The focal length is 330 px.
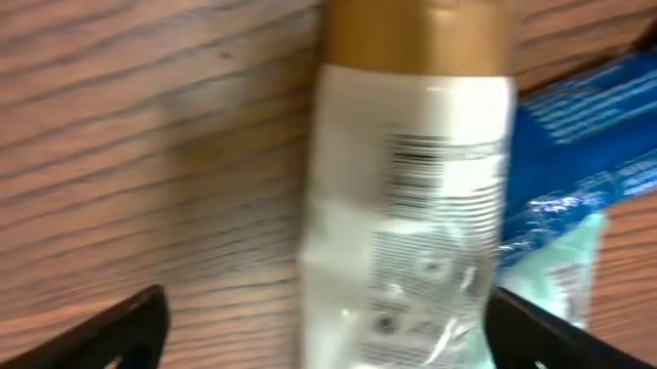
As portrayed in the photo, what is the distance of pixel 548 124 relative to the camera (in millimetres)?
121

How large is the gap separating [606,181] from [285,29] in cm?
12.4

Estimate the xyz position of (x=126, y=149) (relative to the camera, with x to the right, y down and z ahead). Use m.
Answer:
(-0.073, -0.012, 0.121)

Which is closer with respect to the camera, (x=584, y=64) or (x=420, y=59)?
(x=420, y=59)

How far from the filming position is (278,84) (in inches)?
4.63

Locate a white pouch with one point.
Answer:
(411, 226)

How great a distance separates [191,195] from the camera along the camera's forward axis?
0.130 metres

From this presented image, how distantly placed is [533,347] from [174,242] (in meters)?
0.127

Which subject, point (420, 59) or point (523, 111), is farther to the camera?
point (523, 111)

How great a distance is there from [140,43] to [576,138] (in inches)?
6.09

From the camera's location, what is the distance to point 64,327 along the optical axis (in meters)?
0.148

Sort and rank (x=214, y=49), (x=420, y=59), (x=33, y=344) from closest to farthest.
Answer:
1. (x=420, y=59)
2. (x=214, y=49)
3. (x=33, y=344)

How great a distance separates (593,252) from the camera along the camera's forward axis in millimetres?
161

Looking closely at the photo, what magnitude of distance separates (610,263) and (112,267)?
0.771 ft

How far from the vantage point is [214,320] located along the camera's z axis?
15.5 centimetres

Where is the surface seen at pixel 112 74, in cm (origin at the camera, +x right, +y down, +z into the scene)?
(-7.2, -3.7, 11.1)

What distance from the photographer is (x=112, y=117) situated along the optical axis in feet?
0.381

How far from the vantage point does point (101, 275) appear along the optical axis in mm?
140
